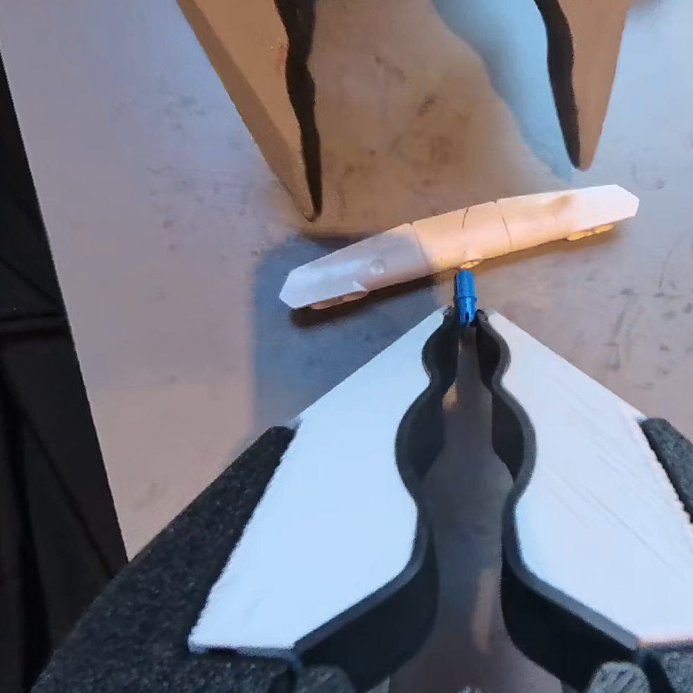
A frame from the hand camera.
Estimate how far the surface at (119, 646) lies from the surface at (342, 234) in the physical scene.

Roughly 11.7 cm in a straight line.

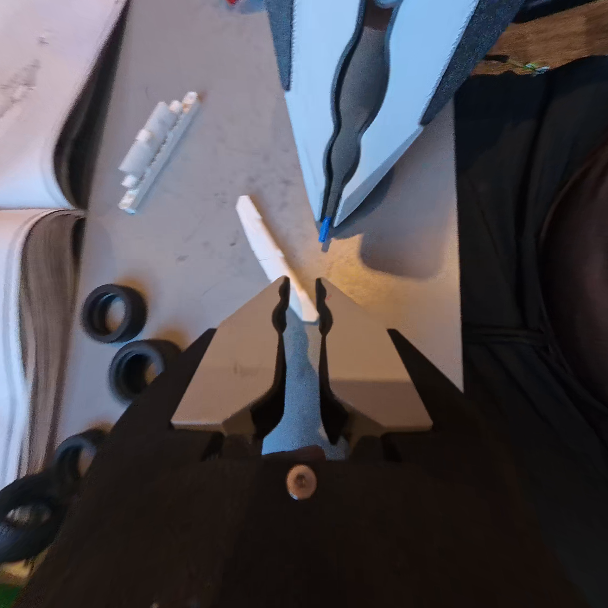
Estimate how far the surface at (116, 324) lies from the surface at (377, 132) in the physical scene.

Roughly 21.2 cm in a straight line.

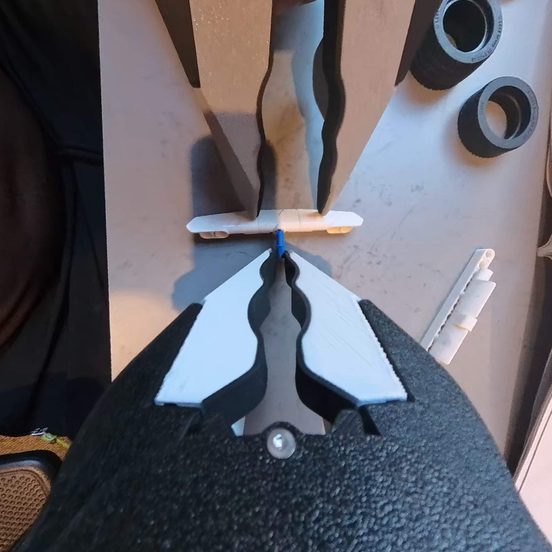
Estimate how far the surface at (100, 10) lies from the surface at (548, 491) in the physical scene.

Roughly 42.0 cm in a straight line.

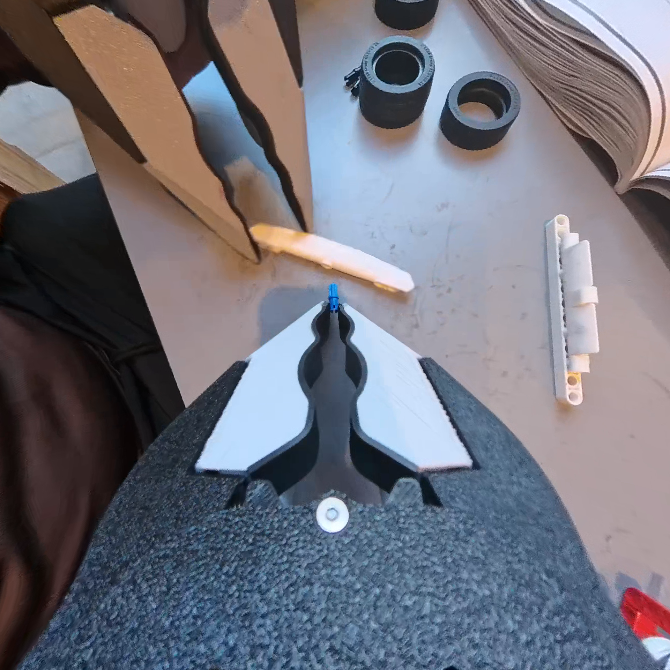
Estimate how far the surface at (272, 134) lies from the surface at (139, 318) in the physical scene.

Roughly 22.8 cm in a straight line.

